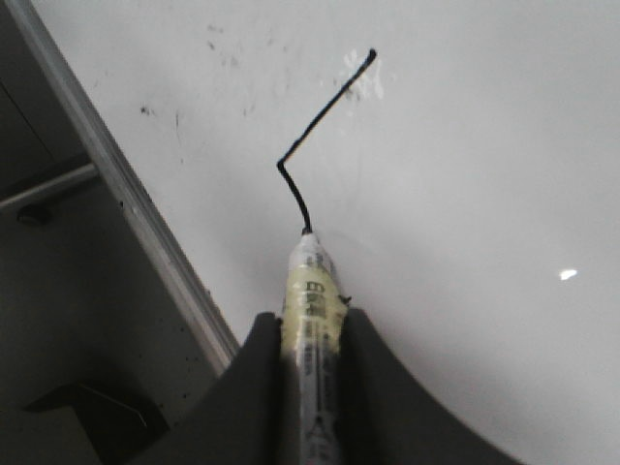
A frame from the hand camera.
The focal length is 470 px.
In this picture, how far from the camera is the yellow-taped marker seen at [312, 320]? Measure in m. roughly 0.106 m
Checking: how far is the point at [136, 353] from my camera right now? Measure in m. roughly 1.114 m
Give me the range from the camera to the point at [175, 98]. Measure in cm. roughly 24.5 cm
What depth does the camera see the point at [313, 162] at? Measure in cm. roughly 20.2 cm
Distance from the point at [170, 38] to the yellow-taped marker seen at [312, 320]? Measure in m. roughly 0.196 m
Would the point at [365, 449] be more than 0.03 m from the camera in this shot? yes
